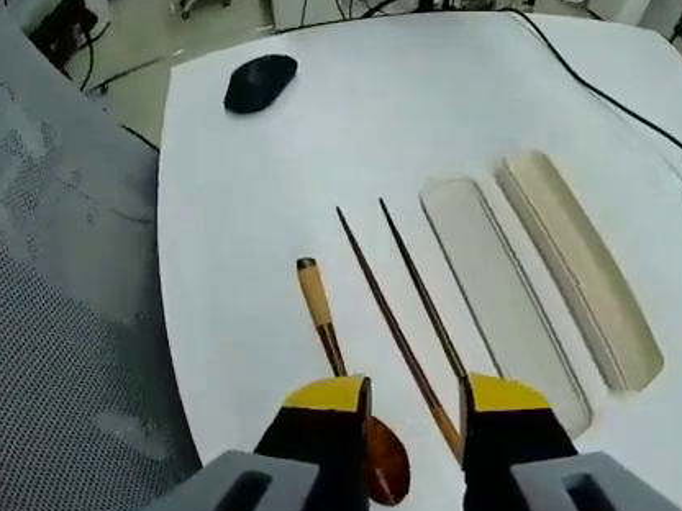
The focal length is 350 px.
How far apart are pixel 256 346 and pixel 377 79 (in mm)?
335

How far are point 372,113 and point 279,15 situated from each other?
2.445 meters

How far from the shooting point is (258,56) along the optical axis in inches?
16.88

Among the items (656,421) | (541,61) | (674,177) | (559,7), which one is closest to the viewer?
(656,421)

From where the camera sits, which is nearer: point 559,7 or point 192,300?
point 192,300

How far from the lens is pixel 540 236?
27.3cm

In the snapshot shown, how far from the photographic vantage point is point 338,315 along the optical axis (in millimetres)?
262

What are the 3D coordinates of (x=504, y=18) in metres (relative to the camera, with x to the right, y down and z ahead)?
(0.286, -0.442, 0.477)

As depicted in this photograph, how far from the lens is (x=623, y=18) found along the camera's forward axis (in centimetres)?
181.6

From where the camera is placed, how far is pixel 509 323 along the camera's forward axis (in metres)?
0.247

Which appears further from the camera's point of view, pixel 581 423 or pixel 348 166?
pixel 348 166

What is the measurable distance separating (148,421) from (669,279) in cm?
52.3

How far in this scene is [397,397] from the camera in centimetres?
23.2

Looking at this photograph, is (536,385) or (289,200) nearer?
(536,385)

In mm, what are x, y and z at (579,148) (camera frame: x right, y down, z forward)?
(283, -127, 327)

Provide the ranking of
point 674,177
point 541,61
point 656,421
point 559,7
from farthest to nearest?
point 559,7 > point 541,61 > point 674,177 > point 656,421

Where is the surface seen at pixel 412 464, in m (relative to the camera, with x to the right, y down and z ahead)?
(0.043, 0.150, 0.210)

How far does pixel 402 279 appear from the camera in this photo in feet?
0.892

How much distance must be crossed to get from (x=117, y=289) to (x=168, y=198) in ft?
0.347

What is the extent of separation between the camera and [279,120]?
1.187 ft

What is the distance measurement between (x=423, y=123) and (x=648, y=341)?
322 millimetres

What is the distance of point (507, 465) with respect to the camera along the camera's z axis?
0.182 ft
